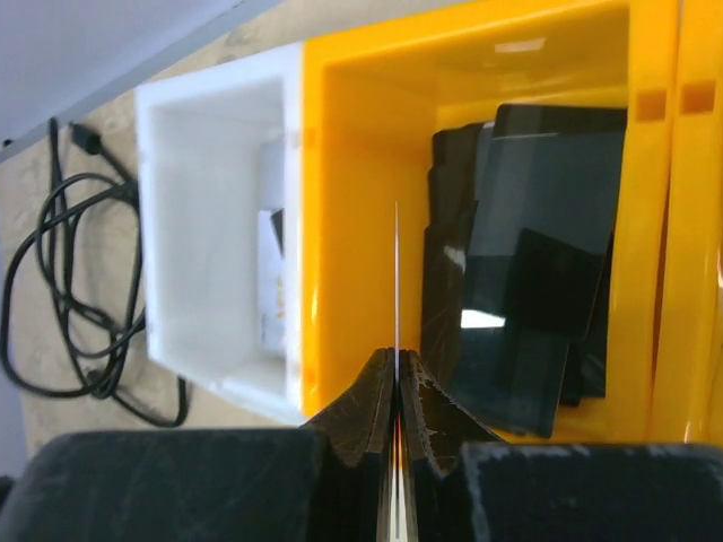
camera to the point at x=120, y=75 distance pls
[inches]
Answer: 16.6 inches, roughly.
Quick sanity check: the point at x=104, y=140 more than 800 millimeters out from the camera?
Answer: No.
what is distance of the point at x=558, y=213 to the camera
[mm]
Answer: Roughly 177 millimeters.
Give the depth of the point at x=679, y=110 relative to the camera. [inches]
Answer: Somewhere near 4.1 inches.
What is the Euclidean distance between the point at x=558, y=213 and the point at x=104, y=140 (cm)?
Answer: I'd say 41.5 centimeters.
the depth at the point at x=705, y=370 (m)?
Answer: I'd estimate 0.107 meters.
